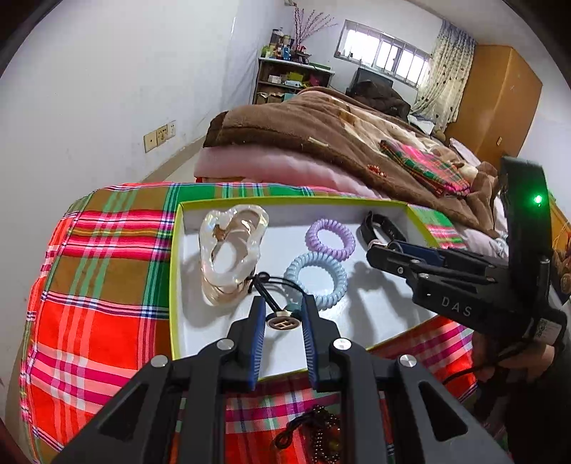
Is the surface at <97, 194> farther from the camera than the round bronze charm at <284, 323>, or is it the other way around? The surface at <97, 194>
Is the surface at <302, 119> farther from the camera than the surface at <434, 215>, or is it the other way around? The surface at <302, 119>
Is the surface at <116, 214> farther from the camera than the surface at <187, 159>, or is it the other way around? The surface at <187, 159>
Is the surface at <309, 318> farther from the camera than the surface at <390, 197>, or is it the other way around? The surface at <390, 197>
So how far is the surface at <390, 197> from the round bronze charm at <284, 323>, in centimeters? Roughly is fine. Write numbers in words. Forty centimetres
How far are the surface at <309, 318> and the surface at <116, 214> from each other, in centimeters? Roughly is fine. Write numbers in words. Twenty-three centimetres
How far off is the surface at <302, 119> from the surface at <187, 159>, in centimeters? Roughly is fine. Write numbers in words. One hundred four centimetres
